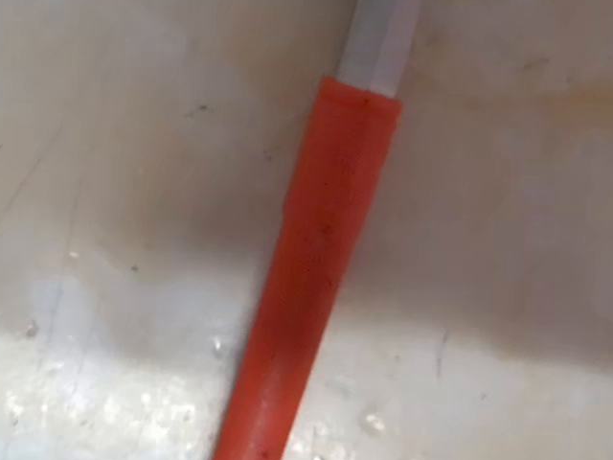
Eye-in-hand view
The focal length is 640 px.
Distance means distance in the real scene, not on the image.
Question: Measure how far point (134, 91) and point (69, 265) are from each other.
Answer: ~3.4 cm.

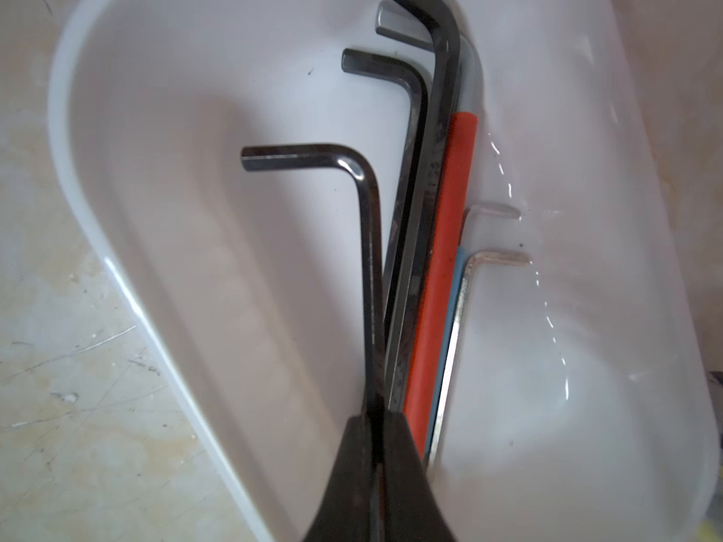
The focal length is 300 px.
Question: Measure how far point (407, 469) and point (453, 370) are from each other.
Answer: ~10.6 cm.

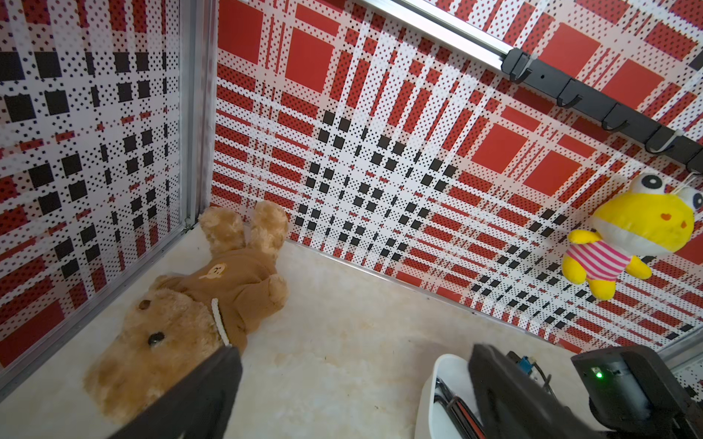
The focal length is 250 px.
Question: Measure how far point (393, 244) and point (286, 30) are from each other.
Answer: ~44.9 cm.

